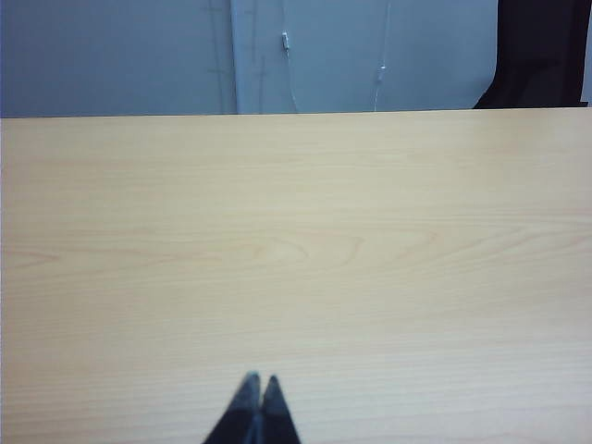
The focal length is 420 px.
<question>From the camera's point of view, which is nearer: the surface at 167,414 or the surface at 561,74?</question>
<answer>the surface at 167,414</answer>
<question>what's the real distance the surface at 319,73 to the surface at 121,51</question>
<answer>87 cm</answer>
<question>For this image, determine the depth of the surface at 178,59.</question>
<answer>186 cm</answer>
